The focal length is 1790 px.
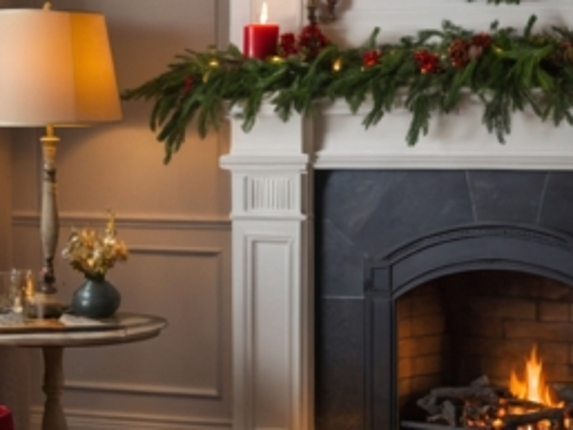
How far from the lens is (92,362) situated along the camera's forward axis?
6.13 metres

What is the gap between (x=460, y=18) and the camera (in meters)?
5.04

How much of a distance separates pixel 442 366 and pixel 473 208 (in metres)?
0.59

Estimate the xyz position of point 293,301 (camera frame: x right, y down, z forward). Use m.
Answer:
(0.02, 0.25, 5.22)

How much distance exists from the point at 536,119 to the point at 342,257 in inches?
28.4

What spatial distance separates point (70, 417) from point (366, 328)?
4.71 feet

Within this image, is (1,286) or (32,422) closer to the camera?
(1,286)

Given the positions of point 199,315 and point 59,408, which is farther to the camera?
point 199,315

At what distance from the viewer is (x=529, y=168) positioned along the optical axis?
16.1ft

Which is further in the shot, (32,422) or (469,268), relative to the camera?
(32,422)

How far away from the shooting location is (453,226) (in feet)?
16.5

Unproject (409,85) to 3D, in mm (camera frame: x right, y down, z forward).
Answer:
(343, -361, 4976)

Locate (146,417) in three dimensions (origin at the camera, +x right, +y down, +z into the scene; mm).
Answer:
(-472, 683, 6043)

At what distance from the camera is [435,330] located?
17.5ft

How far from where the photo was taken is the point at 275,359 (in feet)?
17.2

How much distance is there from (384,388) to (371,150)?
2.26 ft

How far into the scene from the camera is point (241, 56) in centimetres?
522

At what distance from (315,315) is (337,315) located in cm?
7

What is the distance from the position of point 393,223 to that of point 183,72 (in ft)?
2.57

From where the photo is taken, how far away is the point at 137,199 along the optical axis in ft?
19.7

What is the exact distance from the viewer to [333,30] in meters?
5.20
